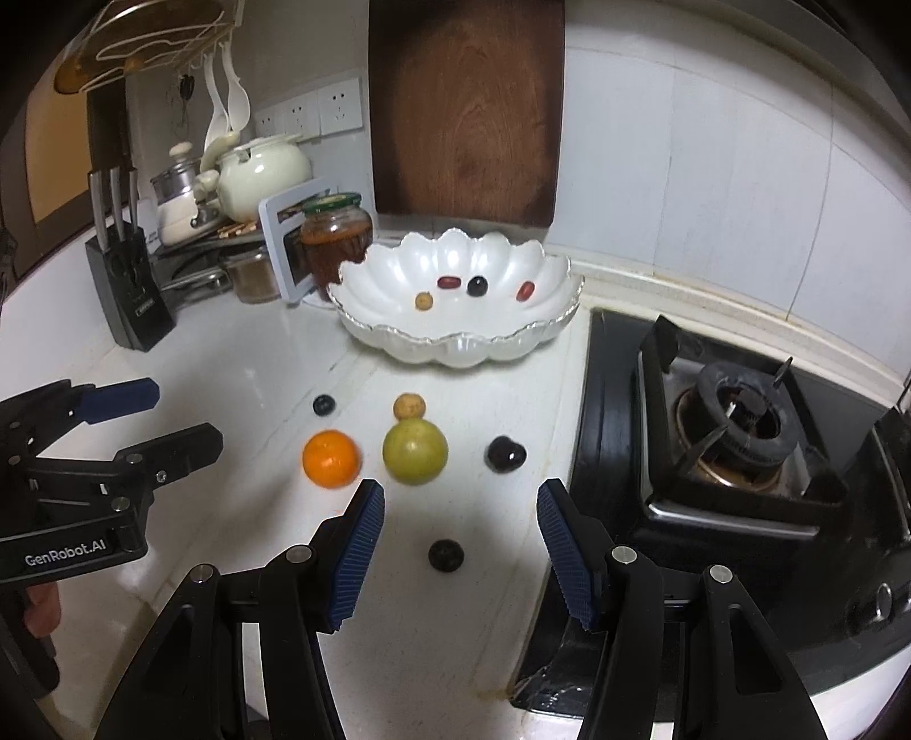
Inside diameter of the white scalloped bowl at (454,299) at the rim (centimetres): 27.0 centimeters
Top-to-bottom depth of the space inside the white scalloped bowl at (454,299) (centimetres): 6.1 centimeters
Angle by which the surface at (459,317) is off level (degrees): 0 deg
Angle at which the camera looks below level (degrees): 39 deg
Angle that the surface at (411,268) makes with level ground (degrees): 53 deg
